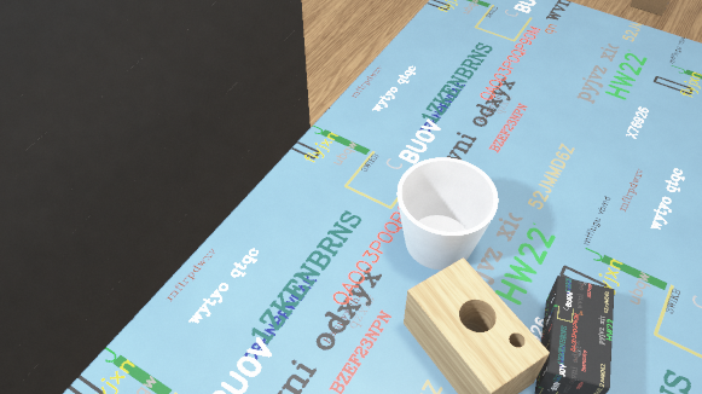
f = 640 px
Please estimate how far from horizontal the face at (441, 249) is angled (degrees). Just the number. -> 80
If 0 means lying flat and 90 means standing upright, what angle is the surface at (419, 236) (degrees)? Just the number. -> 81
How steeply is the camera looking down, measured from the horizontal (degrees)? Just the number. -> 51
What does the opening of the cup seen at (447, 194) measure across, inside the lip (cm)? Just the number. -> 7.3
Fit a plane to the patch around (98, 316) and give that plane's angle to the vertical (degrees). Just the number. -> 0
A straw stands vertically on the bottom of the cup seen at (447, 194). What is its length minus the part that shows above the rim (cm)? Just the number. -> 6.1
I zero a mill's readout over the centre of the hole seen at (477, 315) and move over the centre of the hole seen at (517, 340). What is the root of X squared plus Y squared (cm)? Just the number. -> 3.1
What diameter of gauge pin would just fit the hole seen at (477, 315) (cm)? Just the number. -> 2.6
